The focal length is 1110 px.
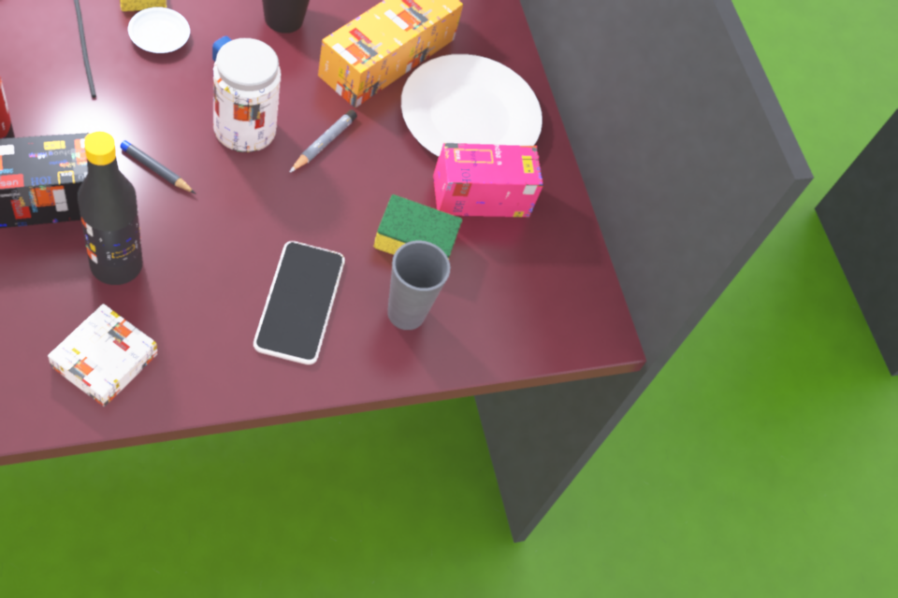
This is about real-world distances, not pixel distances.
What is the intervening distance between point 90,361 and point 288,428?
2.681 ft

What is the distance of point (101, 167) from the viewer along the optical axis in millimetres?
1114

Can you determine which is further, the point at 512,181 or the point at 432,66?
the point at 432,66

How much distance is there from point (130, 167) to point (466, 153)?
414mm

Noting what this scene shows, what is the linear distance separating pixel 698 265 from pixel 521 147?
30.3 centimetres

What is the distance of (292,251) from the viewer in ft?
4.40

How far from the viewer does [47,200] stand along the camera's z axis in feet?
4.16

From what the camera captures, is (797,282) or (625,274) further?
(797,282)

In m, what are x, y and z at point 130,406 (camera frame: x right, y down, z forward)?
(-0.348, 0.118, 1.215)

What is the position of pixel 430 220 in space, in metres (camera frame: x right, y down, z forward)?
(-0.022, -0.097, 1.363)

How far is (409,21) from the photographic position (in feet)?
4.84

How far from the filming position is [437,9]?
1.50m

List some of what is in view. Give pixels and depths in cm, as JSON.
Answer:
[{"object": "sponge", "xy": [415, 226], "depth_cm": 135.4}, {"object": "plate", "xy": [470, 104], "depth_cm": 151.2}]

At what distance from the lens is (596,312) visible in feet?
4.55

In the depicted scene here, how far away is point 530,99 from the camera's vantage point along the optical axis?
152.0 cm

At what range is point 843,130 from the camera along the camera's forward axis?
2.62 meters

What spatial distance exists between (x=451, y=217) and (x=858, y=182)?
1283 millimetres
